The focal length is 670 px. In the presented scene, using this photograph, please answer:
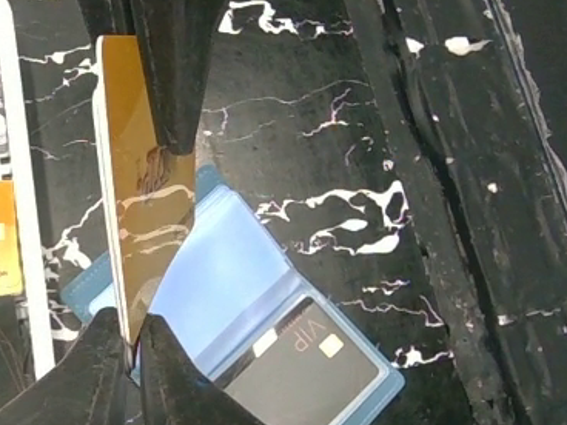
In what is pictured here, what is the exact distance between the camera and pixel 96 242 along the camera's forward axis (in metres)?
0.341

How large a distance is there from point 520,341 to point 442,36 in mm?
188

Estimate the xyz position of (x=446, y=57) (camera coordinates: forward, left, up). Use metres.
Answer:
(0.441, -0.096, 0.094)

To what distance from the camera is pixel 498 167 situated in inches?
17.00

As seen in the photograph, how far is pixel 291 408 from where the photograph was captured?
33.8cm

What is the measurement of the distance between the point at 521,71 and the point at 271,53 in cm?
15.7

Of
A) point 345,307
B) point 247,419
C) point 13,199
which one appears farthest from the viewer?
point 345,307

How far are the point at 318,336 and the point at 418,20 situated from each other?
0.695ft

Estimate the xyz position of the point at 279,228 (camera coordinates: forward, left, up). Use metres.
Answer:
(0.376, 0.004, -0.009)

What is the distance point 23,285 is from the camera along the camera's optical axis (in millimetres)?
309

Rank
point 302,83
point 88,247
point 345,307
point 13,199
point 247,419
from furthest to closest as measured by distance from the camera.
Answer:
point 302,83, point 345,307, point 88,247, point 13,199, point 247,419

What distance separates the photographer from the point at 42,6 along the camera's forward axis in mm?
364

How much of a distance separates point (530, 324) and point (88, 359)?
0.354 meters

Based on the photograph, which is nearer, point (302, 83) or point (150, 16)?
point (150, 16)

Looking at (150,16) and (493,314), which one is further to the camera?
(493,314)

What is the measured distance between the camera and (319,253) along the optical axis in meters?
0.380

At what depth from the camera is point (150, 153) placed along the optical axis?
139 mm

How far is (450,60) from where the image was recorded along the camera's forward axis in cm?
44.1

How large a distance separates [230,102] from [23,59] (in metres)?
0.118

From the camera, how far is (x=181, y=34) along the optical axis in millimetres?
127

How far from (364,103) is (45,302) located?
0.223m

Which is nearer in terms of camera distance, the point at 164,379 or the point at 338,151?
the point at 164,379

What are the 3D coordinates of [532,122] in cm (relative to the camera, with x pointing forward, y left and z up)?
(44.6, -14.6, 5.4)
